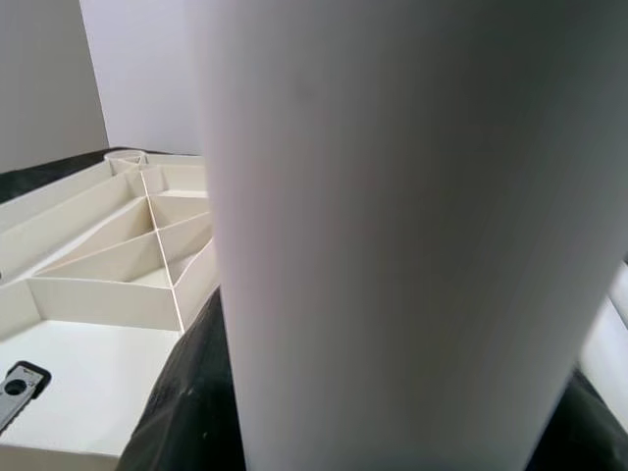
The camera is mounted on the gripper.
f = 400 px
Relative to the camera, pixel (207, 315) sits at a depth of 2.7 in.
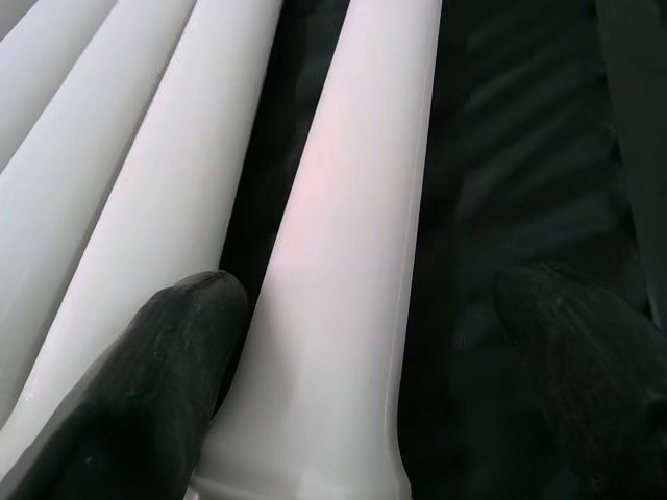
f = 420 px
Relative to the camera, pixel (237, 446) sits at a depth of 3.1 in.
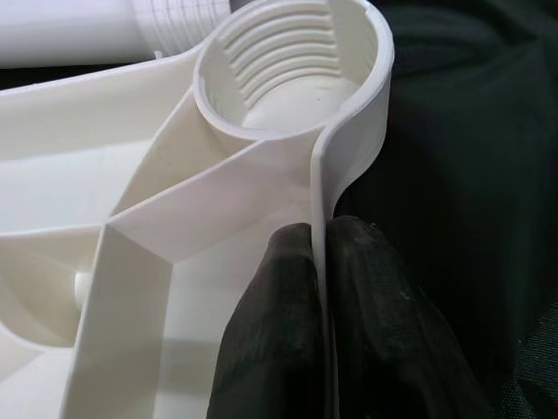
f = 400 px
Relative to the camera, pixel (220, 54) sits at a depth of 4.9 in.
